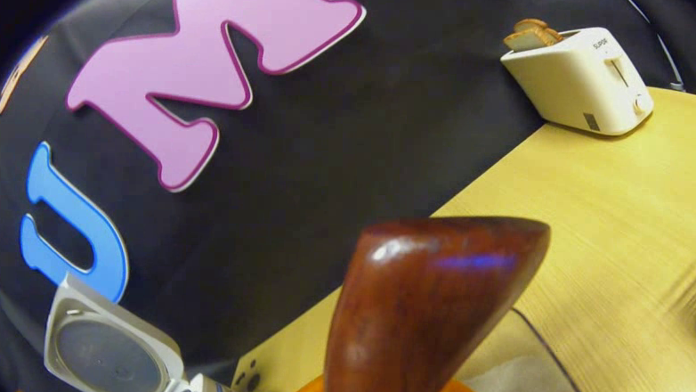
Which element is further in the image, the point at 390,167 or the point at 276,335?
the point at 276,335

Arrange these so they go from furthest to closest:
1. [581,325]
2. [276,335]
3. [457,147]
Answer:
[276,335] → [457,147] → [581,325]

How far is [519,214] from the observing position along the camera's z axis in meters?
0.325

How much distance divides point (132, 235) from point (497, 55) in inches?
26.37

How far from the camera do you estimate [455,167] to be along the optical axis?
1.475ft

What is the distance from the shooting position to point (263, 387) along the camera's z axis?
0.442 meters

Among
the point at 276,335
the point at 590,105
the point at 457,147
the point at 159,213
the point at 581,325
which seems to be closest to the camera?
the point at 581,325

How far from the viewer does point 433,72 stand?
1.214 feet

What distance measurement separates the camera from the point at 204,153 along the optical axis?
0.344 m

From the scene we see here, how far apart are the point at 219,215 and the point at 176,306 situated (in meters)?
0.235

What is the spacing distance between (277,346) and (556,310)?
55.5 centimetres

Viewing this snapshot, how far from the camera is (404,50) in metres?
0.346

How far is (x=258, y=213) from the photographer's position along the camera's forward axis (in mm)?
414

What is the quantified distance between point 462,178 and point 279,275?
377mm

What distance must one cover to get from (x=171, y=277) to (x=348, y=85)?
45.3cm

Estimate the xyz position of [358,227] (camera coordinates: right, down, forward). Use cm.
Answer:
(1.7, 5.9, 46.9)

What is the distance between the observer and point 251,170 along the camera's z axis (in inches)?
14.92

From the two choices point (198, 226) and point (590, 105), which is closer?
point (590, 105)

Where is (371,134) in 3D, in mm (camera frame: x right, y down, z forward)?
(32, -99, 398)

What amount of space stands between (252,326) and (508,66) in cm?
74.9

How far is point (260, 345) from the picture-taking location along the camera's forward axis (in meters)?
0.583

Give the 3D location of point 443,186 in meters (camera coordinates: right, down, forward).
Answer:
(0.160, -0.021, 0.462)

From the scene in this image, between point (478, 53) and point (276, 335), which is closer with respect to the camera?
point (478, 53)
